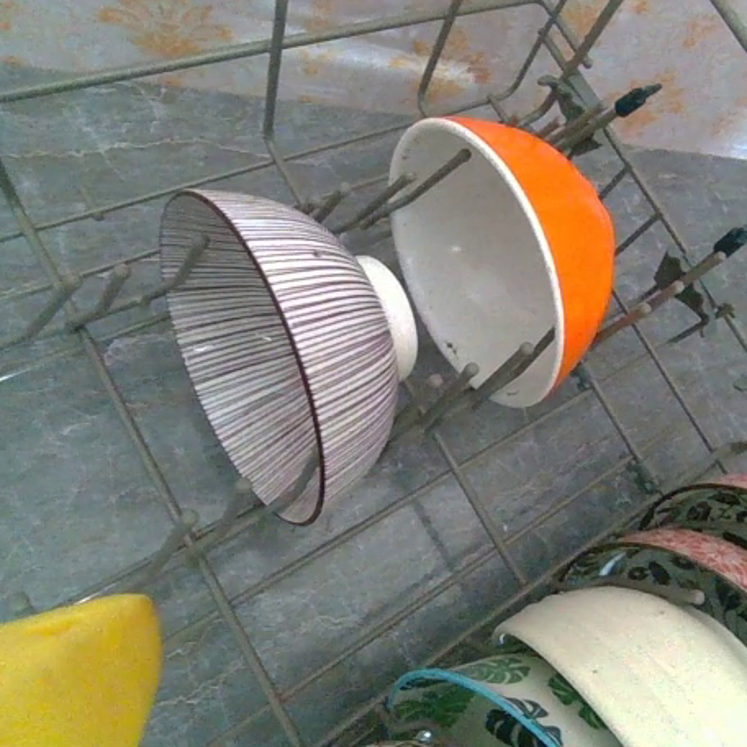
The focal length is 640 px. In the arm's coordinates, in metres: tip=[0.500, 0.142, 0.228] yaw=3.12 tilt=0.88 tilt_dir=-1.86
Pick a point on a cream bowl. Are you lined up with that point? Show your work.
Cream bowl: at (672, 677)
Going straight down, the gripper lands at: (318, 636)
Gap right in the picture ≈ 0.089 m
Gap up in the picture ≈ -0.012 m
Picture right, in the arm's axes = (cos(yaw), sin(yaw)) = (cos(3.12), sin(3.12)) = (-1.000, 0.022)
Picture up, in the arm's axes = (-sin(yaw), cos(yaw)) = (-0.022, -1.000)
Move = gap right × picture right + gap up × picture up = 0.089 × (-1.000, 0.022) + (-0.012) × (-0.022, -1.000) = (-0.089, 0.014) m
New position = tip + move = (0.500, 0.142) + (-0.089, 0.014) = (0.411, 0.156) m
Length of the move = √((-0.089)² + 0.014²) = 0.090 m
Lined up (within 0.02 m)? 0.090 ≥ 0.02, so no
